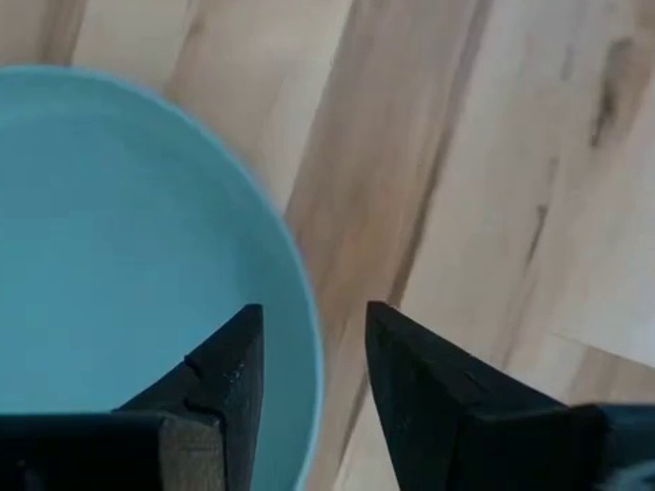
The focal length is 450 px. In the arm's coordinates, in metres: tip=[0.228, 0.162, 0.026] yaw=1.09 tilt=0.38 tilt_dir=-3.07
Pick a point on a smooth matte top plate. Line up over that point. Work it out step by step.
Smooth matte top plate: pixel (57, 233)
Going straight down, the gripper lands at: (330, 298)
Error right in the image ~ -0.097 m
Error up in the image ~ 0.021 m
Image right, in the arm's axes = (cos(yaw), sin(yaw)) = (cos(1.09), sin(1.09)) = (0.462, 0.887)
Image up, in the arm's axes = (-sin(yaw), cos(yaw)) = (-0.887, 0.462)
Move = error right * image right + error up * image up = -0.097 * (0.462, 0.887) + 0.021 * (-0.887, 0.462) = (-0.063, -0.076) m
Target = tip + move = (0.228, 0.162) + (-0.063, -0.076) = (0.165, 0.086) m
Length of the move = sqrt((-0.063)**2 + (-0.076)**2) = 0.099 m
Lined up already (within 0.02 m)? 0.099 >= 0.02, so no
